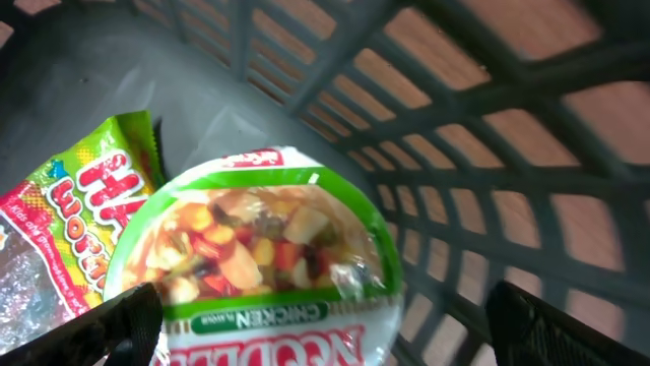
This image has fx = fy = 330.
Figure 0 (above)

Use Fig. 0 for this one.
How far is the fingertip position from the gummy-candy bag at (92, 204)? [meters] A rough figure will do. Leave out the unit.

0.13

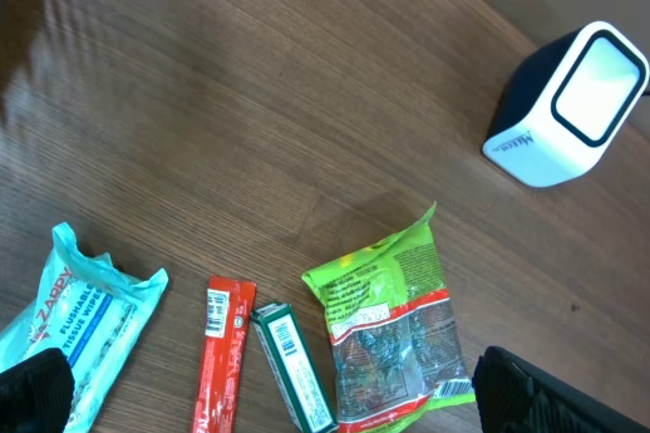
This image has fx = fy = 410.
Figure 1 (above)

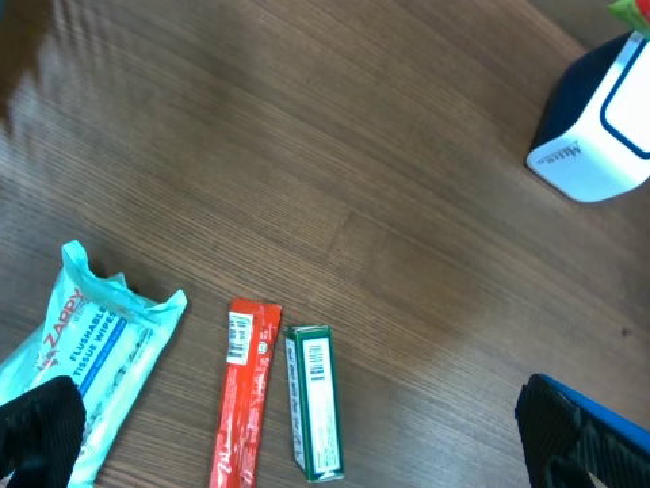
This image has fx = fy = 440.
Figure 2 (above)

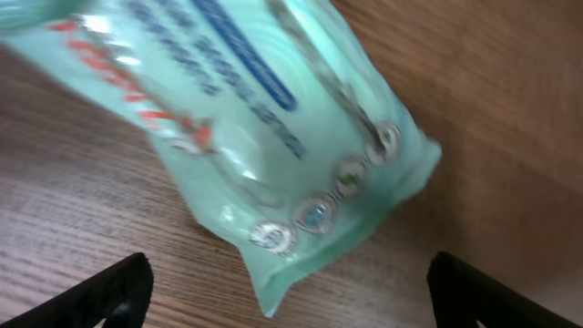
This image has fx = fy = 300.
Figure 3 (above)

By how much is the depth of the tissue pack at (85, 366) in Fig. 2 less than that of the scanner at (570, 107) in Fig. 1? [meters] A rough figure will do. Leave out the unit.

0.11

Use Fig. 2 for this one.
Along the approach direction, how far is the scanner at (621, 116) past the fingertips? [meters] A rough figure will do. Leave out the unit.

0.29

